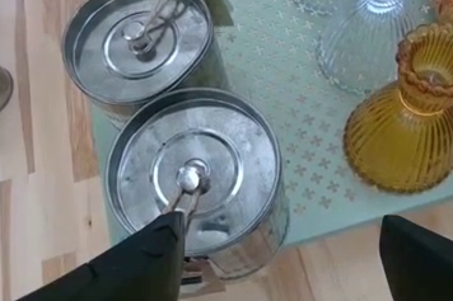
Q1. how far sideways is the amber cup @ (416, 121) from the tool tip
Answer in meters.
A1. 0.075 to the right

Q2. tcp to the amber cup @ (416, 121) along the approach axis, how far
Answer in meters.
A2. 0.103

